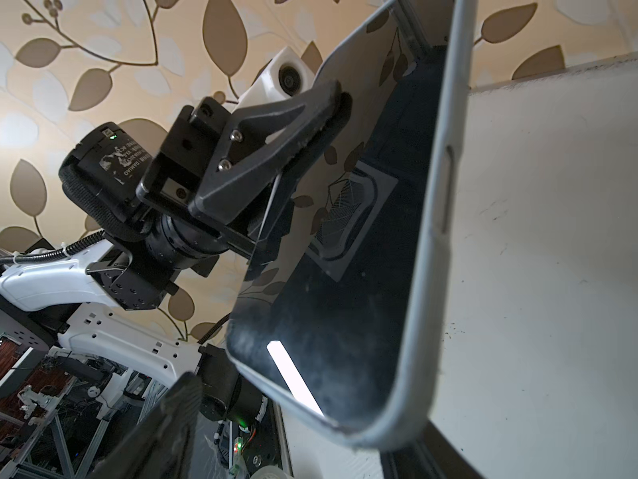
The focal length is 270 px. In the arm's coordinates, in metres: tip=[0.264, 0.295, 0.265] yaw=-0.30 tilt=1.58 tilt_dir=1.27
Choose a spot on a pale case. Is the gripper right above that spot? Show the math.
Pale case: pixel (442, 208)
Where the gripper would land: (281, 386)
Error right in the picture ≈ 0.071 m
Error up in the picture ≈ -0.006 m, after correcting for the viewing angle (in raw pixels, the point is above the landing spot)
Picture right, in the arm's axes = (cos(yaw), sin(yaw)) = (cos(-0.30), sin(-0.30)) = (0.955, -0.296)
Picture up, in the arm's axes = (-sin(yaw), cos(yaw)) = (0.296, 0.955)
Move = error right · picture right + error up · picture up = 0.071 · (0.955, -0.296) + (-0.006) · (0.296, 0.955) = (0.066, -0.027) m
Goal = tip + move = (0.264, 0.295) + (0.066, -0.027) = (0.330, 0.268) m
Distance to move = √(0.066² + (-0.027)²) = 0.071 m
Lined up (within 0.02 m)? 0.071 ≥ 0.02, so no
